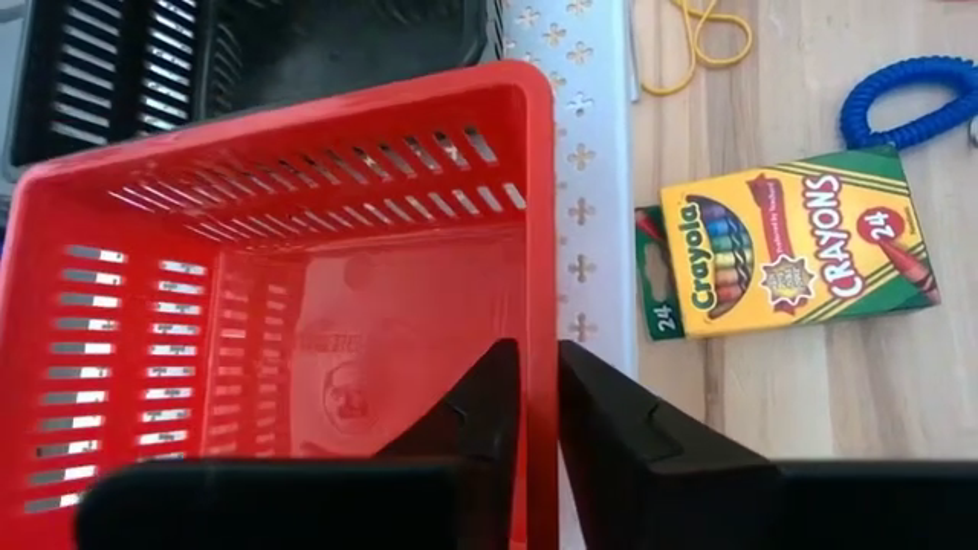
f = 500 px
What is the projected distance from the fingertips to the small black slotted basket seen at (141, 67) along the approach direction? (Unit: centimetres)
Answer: About 9.6 centimetres, forward only.
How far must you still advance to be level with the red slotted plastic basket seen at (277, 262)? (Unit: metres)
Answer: Looks like 0.079 metres.
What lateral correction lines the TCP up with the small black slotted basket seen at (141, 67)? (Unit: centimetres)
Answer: Best guess: 13.8 centimetres left.
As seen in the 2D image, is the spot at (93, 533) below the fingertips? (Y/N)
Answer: Y.
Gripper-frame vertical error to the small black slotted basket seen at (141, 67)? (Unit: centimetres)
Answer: You'd move 6.7 centimetres up.
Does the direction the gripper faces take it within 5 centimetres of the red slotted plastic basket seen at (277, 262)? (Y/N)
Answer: N
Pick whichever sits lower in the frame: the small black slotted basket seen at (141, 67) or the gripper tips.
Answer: The gripper tips are lower in the frame.
